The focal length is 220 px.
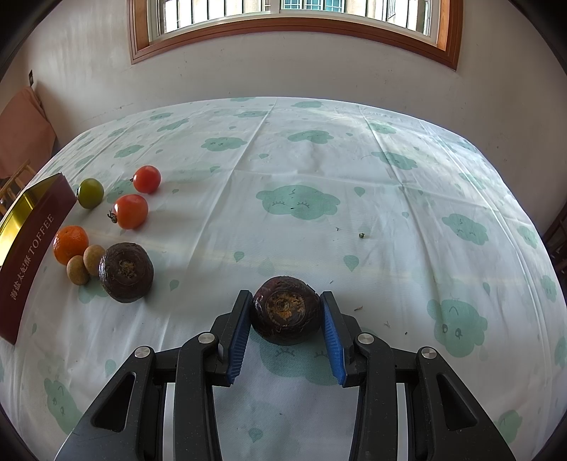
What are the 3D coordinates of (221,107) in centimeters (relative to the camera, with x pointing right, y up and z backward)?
(-13.2, 27.9, -38.7)

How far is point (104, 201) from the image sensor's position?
0.638ft

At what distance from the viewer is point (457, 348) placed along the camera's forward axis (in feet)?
0.325

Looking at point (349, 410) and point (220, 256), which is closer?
point (349, 410)

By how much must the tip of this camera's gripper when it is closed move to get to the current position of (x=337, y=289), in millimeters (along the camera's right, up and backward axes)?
(33, 5, -4)

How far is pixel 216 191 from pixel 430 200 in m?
0.222

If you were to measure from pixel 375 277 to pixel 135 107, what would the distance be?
1.409 meters

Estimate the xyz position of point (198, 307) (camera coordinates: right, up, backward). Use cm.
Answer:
(-5.3, -4.2, -12.4)

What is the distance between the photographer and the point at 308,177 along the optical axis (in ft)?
0.693

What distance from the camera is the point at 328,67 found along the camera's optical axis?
2.110 feet

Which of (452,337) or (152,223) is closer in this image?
(452,337)

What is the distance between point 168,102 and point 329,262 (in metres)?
1.181

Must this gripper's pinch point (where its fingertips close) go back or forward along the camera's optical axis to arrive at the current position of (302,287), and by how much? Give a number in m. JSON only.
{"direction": "back", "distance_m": 0.018}

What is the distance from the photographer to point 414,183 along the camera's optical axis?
0.705 ft

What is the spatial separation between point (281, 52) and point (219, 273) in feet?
2.970

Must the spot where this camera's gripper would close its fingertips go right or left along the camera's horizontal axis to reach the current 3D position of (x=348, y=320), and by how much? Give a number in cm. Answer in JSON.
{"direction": "right", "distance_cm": 2.8}

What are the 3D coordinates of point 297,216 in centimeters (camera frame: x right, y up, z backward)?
(1.1, 1.9, -17.5)

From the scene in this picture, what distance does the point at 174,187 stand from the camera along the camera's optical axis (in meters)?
0.204

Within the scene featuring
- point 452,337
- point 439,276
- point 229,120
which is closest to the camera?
point 452,337

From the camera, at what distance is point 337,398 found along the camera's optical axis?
91 mm

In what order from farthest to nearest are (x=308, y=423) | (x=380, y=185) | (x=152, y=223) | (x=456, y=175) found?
(x=456, y=175), (x=380, y=185), (x=152, y=223), (x=308, y=423)

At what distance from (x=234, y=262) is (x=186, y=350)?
0.083 meters

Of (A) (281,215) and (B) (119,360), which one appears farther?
(A) (281,215)

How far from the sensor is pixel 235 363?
2.86 inches

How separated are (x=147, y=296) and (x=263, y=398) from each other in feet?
0.328

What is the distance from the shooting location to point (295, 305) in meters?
0.105

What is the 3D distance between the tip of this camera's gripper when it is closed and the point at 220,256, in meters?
0.056
